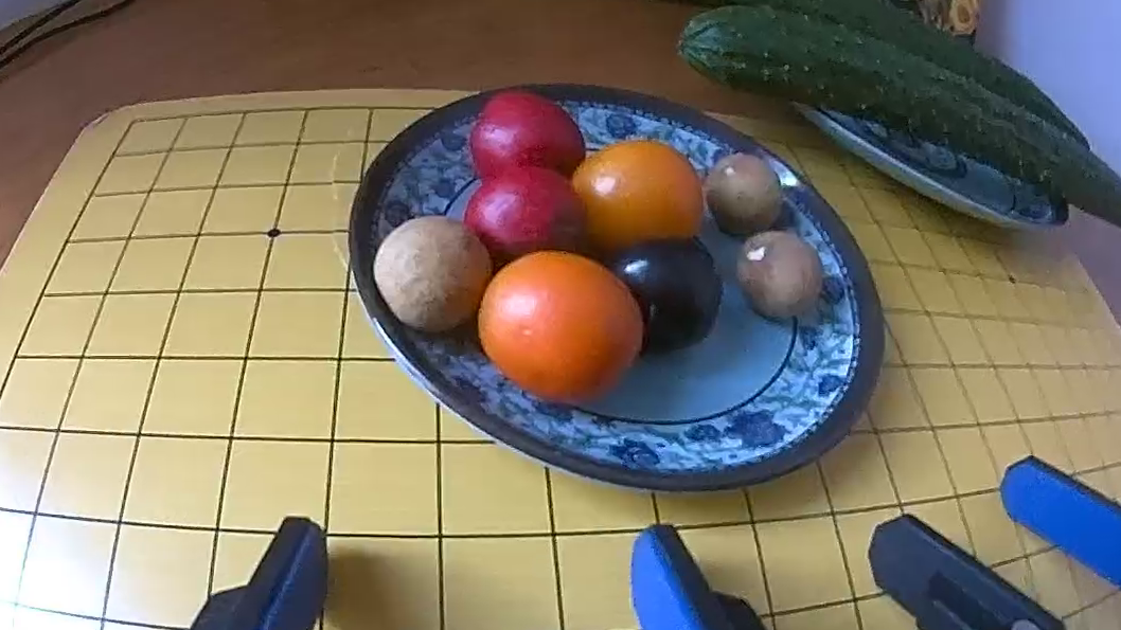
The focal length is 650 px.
<question>Going sideways from the left border of the picture to the tan round fruit located at column 428, row 268, would the path cross the dark round fruit located at column 670, row 277's horizontal position?
[a] no
[b] yes</question>
<answer>[a]</answer>
<question>If the picture were mirrored vertically, on which side of the dark round fruit located at column 670, row 277 would the tan round fruit located at column 428, row 268 show up, right or left?
[a] left
[b] right</question>
<answer>[a]</answer>
